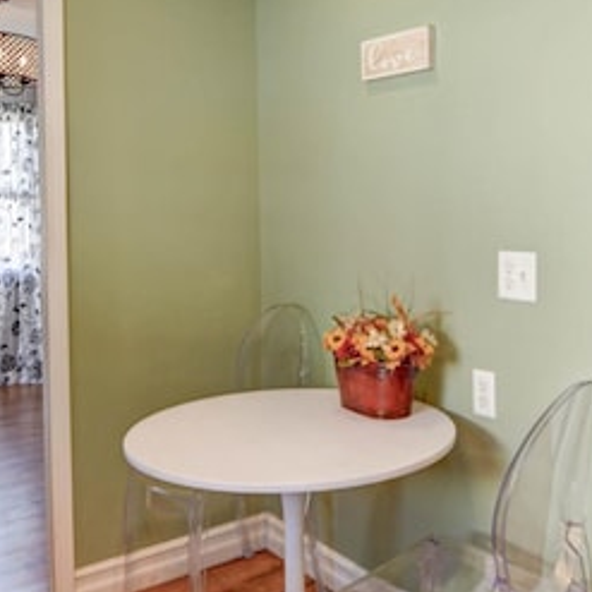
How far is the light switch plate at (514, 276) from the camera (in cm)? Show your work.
Edges: (517, 250), (517, 301)
True size ≈ 13.4 cm
Apparent size = 301 - 250 = 51 px
Focal length ≈ 760 px
Distance from the camera = focal length · true size / apparent size = 760 · 13.4 / 51 = 199.7 cm
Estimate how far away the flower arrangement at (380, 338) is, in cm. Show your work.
Edges: (324, 333), (439, 343)
True size ≈ 31.7 cm
Apparent size = √((439 - 324)² + (343 - 333)²) = 115 px
Distance from the camera = focal length · true size / apparent size = 760 · 31.7 / 115 = 209.5 cm
